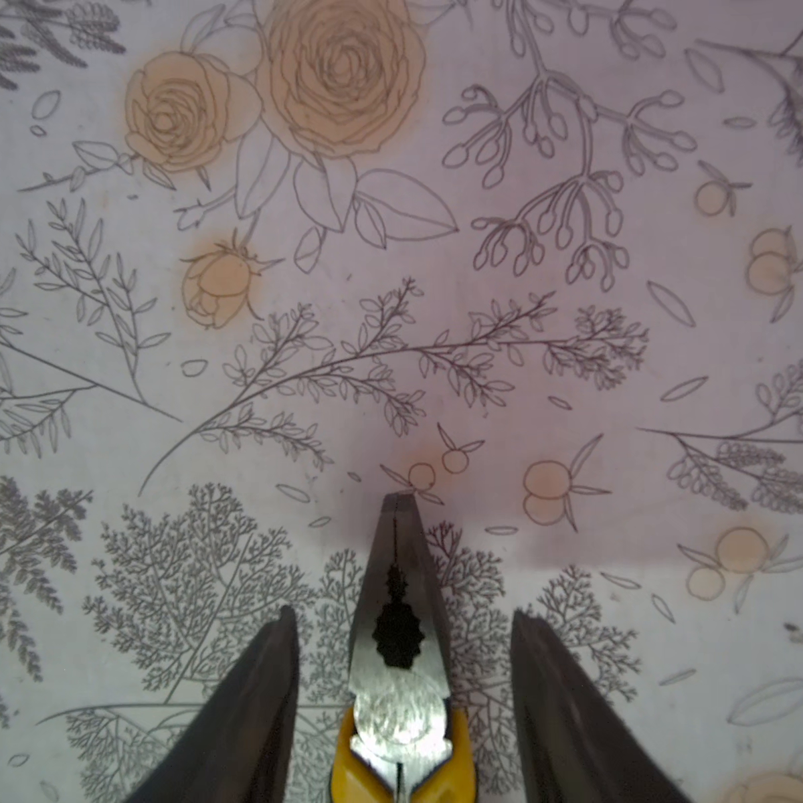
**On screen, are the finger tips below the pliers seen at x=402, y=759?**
No.

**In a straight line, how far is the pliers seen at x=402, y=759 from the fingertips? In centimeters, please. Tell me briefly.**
Around 2.7 cm, I'd say.

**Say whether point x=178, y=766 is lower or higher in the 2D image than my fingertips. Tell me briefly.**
In the 2D image, point x=178, y=766 appears lower than the fingertips.

